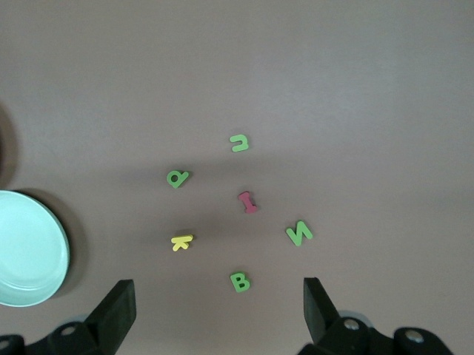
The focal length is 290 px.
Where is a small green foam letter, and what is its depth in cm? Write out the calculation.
Position in the image: (241, 282)
Opposite edges: (236, 272), (244, 290)
Size in pixels = √((244 − 236)² + (290 − 272)²) = 20 px
Real size ≈ 3.3 cm
Distance = focal length × real size ÷ size in pixels = 290 × 3.3 ÷ 20 = 47.9 cm
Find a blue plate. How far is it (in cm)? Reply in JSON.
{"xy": [33, 239], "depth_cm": 47.9}
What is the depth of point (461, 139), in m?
0.391
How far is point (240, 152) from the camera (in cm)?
42.6
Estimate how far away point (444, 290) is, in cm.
42.7
